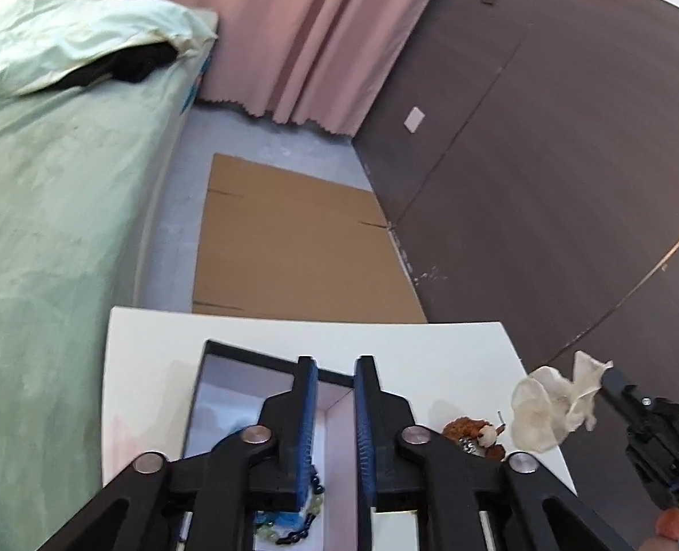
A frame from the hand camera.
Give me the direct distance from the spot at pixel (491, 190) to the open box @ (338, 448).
33.9 in
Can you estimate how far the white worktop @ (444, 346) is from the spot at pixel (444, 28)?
52.4 in
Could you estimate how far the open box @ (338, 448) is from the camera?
8.2 in
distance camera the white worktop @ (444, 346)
13.9 in
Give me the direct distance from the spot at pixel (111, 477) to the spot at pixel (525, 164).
37.9 in
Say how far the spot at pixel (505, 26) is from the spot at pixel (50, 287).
49.9 in
